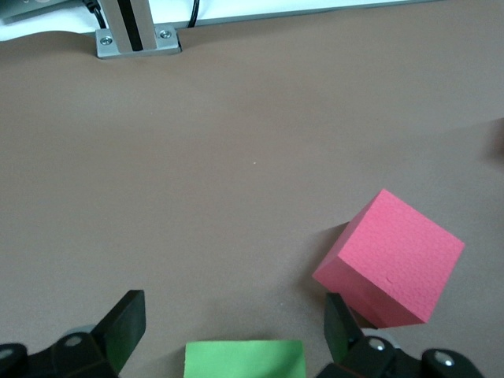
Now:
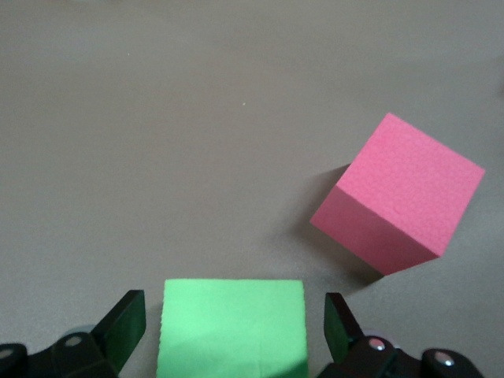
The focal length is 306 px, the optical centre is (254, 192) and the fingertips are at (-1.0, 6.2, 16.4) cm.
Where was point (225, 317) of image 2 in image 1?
out of view
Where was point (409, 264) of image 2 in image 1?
[400, 324]
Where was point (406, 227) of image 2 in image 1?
[397, 295]
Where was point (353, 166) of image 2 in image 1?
[352, 238]
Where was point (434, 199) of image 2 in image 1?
[421, 270]
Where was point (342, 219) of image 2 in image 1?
[341, 280]
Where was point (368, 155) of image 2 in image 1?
[365, 228]
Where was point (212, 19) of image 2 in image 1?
[227, 81]
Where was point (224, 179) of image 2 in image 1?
[235, 234]
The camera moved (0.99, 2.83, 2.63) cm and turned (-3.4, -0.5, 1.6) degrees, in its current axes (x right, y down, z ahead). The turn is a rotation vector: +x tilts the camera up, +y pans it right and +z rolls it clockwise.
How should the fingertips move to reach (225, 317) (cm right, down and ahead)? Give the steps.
In image 1: out of view, so can't triangulate
Depth by eye ≈ 12.5 cm
Right of the camera = (x − centre x) × depth ÷ focal length = (225 − 254) × 12.5 ÷ 306 = -1.2 cm
Down from the camera = (y − centre y) × depth ÷ focal length = (317 − 192) × 12.5 ÷ 306 = 5.1 cm
Offset = (right, down, depth) − fingertips = (-1.2, 5.1, 12.5) − (-1.0, 6.2, 16.4) = (-0.2, -1.1, -3.9) cm
Between the fingers? maybe
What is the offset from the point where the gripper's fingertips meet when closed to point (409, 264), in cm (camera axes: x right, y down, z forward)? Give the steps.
In image 1: (400, 324)
Lens distortion: small
Without the rotation = (400, 324) rotated by (3.4, 0.5, -1.6) degrees = (403, 299)
Shift in y = 299 − 264 = 35 px
Pixels from centre = 299 − 192 = 107 px
Depth = (focal length × move down − pixels from centre × move ahead) ÷ shift = (306 × 2.83 − 107 × 2.63) ÷ 35 = (865.98 − 281.41) ÷ 35 = 584.57 ÷ 35 = 16.7 cm
Right of the camera ≈ 8.6 cm
Down from the camera ≈ 4.0 cm
Offset = (right, down, depth) − fingertips = (8.6, 4.0, 16.7) − (-1.0, 6.2, 16.4) = (9.6, -2.2, 0.3) cm
Between the fingers? no
